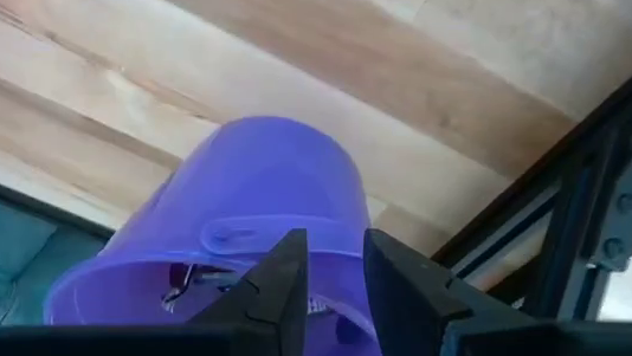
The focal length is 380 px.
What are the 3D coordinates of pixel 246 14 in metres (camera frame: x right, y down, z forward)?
(-0.033, -0.078, 0.181)

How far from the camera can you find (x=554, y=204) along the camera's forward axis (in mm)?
207

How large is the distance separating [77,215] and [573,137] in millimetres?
327

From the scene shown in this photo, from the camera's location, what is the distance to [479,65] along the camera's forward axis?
0.608ft

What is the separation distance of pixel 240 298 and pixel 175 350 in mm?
32

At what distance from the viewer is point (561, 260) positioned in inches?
6.84

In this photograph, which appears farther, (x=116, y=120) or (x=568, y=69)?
(x=116, y=120)

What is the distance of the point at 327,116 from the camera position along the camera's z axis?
0.210 metres

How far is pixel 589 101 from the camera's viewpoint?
0.191m

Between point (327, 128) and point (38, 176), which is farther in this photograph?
point (38, 176)

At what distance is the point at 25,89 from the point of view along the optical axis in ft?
0.717

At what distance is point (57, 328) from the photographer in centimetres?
3.5

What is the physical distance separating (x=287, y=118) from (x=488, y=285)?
0.613 ft

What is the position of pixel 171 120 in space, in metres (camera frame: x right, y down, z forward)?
(-0.085, -0.034, 0.221)

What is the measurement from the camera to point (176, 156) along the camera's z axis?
0.779 ft

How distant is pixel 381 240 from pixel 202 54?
147mm

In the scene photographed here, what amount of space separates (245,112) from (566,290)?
176 millimetres

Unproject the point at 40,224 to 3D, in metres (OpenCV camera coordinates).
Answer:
(-0.218, 0.036, 0.294)

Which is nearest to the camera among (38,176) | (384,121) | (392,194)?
(384,121)

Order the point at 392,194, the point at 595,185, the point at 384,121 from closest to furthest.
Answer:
the point at 595,185
the point at 384,121
the point at 392,194

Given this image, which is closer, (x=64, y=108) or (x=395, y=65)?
(x=395, y=65)

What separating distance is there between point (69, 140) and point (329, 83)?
0.562ft

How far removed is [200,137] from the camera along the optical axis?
8.92 inches
